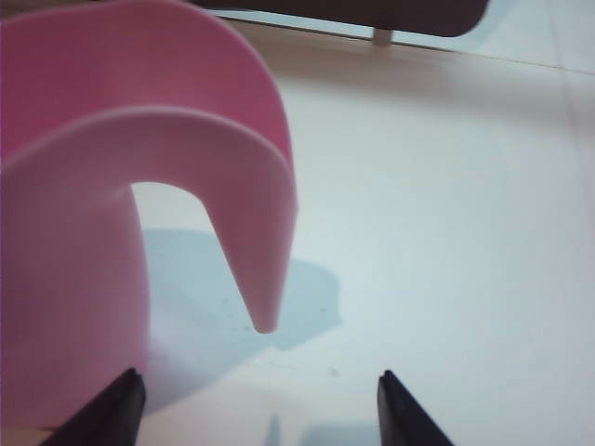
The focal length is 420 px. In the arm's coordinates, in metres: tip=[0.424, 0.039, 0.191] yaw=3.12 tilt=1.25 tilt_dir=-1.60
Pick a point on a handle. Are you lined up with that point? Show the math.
Handle: pixel (252, 224)
Going straight down, the gripper lands: below the image
Error right in the image ~ -0.010 m
Error up in the image ~ 0.063 m
Image right, in the arm's axes = (cos(yaw), sin(yaw)) = (cos(3.12), sin(3.12)) = (-1.000, 0.022)
Image up, in the arm's axes = (-sin(yaw), cos(yaw)) = (-0.022, -1.000)
Move = error right * image right + error up * image up = -0.010 * (-1.000, 0.022) + 0.063 * (-0.022, -1.000) = (0.009, -0.063) m
Target = tip + move = (0.424, 0.039) + (0.009, -0.063) = (0.433, -0.024) m
Length of the move = sqrt(0.009**2 + (-0.063)**2) = 0.064 m
Lined up (within 0.02 m)? 0.064 >= 0.02, so no
